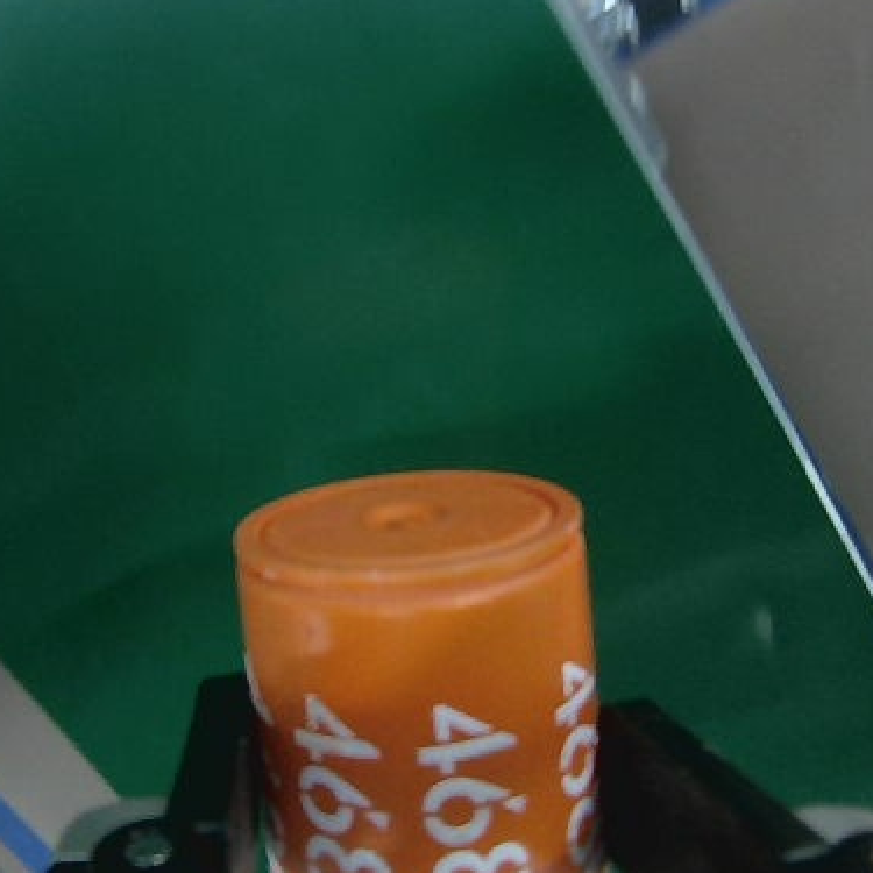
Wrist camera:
Q: what depth is the orange cylinder at
Tell me briefly.
A: Somewhere near 4.7 inches.
Q: How far apart sideways are the gripper tips and the orange cylinder, and in what direction? Tell me briefly.
A: 0.2 inches to the left, roughly.
